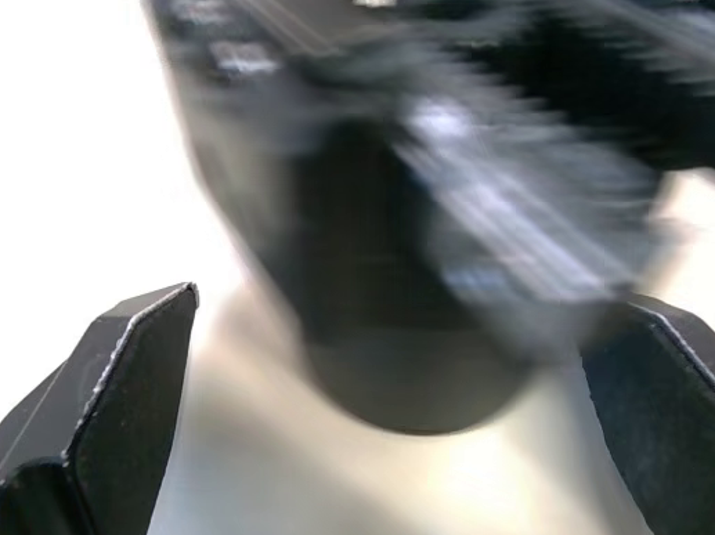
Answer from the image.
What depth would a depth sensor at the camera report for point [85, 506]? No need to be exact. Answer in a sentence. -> It's roughly 6 cm from the lens.
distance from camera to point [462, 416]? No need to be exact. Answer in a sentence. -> I'd estimate 9 cm.
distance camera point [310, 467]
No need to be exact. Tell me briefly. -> Roughly 9 cm.
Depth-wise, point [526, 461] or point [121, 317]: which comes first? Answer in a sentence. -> The closer one is point [121, 317].
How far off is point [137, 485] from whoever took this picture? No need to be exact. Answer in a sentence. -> I'd estimate 7 cm.
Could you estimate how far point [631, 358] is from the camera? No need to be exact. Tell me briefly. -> 8 cm, roughly.
